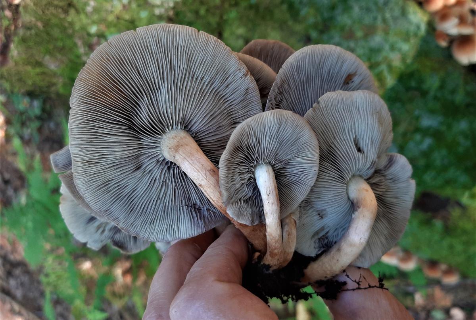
Prompt: Please tell me the depth of the clump of dark soil as seen from the camera. [centimetres]
Response: 14

Prompt: Depth to the mushroom at pixel (158, 131), please. [centimetres]
Response: 13

Prompt: How far does the mushroom stem at pixel (205, 178) lie from the point of view of this shot? [centimetres]
Response: 12

Prompt: Depth estimate for point (7, 41), please. [centimetres]
Response: 18

Prompt: Quick sanity check: point (382, 216) more than 20cm out from the camera? Answer yes or no.
Response: no

Prompt: I want to know how far point (110, 59) is from the camera. [centimetres]
Response: 11

Prompt: Depth of point (380, 17) from the viewer? [centimetres]
Response: 19

